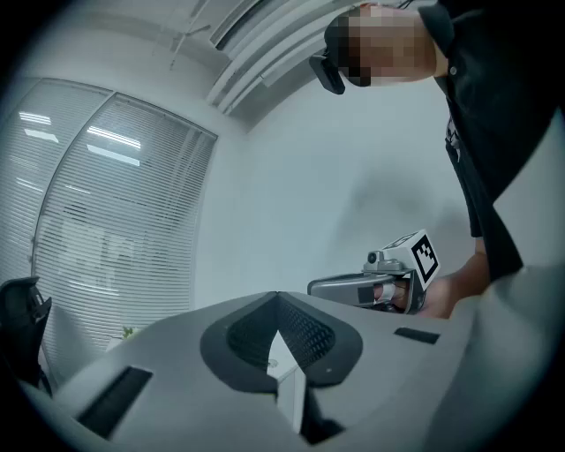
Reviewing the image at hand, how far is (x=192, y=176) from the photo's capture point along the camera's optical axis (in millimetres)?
938

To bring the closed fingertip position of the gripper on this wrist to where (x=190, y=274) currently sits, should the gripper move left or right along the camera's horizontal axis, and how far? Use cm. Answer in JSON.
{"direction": "left", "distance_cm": 64.8}

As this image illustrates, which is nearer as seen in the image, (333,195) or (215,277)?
(333,195)

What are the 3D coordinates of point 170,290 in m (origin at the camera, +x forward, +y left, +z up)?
(0.680, 0.738, -0.431)

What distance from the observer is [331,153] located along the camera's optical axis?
66.3 centimetres

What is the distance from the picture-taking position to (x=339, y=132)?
64.9cm

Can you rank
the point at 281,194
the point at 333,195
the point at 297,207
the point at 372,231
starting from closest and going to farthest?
the point at 372,231 < the point at 333,195 < the point at 297,207 < the point at 281,194

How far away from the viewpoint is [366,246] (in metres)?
0.482

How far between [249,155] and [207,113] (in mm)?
728

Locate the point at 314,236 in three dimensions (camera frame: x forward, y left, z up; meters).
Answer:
(0.638, -0.160, -0.049)

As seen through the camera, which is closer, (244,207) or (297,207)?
(297,207)

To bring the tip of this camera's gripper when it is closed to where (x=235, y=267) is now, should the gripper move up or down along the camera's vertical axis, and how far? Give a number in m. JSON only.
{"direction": "down", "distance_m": 0.276}

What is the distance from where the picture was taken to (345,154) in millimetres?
608

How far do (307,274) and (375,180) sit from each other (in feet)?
1.763

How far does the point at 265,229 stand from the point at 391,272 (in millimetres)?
760

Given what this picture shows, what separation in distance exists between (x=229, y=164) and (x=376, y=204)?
1.281 meters

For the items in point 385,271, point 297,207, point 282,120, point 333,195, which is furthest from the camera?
point 282,120

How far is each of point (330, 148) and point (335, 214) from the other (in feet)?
1.309

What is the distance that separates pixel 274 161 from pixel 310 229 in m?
0.621

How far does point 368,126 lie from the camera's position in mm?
540

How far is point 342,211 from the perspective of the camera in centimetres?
57.6

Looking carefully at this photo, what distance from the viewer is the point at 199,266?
0.845 meters

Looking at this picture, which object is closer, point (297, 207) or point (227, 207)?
point (297, 207)

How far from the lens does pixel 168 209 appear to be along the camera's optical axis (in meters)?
0.773

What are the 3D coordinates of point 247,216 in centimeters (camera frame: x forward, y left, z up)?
(101.3, 26.7, 7.4)

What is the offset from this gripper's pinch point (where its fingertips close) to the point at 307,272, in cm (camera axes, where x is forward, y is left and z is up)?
(51.0, -11.6, -17.1)

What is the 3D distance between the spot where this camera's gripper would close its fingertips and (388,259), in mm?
159
